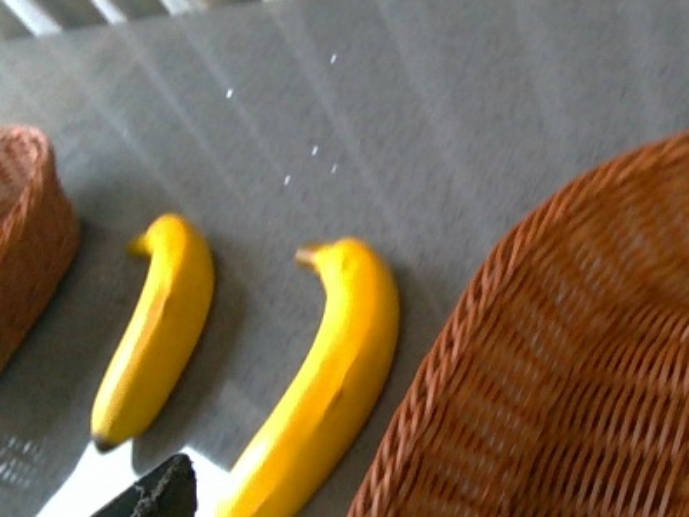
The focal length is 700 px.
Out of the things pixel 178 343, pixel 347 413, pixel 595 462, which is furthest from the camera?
pixel 178 343

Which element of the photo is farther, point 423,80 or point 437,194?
point 423,80

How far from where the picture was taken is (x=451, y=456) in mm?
279

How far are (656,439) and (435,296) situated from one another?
0.162m

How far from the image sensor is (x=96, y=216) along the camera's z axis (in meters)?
0.633

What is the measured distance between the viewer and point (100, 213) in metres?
0.634

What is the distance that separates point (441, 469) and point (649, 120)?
272mm

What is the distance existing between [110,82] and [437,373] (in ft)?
2.069

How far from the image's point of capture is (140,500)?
3.39 inches

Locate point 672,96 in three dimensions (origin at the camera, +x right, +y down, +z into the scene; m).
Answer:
(0.207, -0.103, 0.427)

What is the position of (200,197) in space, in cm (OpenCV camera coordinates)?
(-11.4, -4.8, 58.3)

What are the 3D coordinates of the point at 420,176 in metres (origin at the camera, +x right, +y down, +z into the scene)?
(0.053, -0.056, 0.485)

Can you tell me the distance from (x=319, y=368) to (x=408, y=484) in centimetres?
10.0

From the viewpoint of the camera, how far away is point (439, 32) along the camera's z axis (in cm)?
59.4

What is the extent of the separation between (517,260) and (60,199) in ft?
1.310

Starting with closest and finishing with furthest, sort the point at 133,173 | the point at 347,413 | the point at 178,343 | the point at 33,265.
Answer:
the point at 347,413
the point at 178,343
the point at 33,265
the point at 133,173

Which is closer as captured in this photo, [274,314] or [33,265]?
[274,314]

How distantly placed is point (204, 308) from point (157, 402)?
0.225 feet

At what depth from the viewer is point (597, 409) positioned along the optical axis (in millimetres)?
298

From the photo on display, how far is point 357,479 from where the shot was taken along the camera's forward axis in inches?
13.49

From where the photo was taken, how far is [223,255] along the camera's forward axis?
1.713 feet

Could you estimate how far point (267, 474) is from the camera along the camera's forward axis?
320 millimetres

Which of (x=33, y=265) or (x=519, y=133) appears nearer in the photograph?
(x=519, y=133)
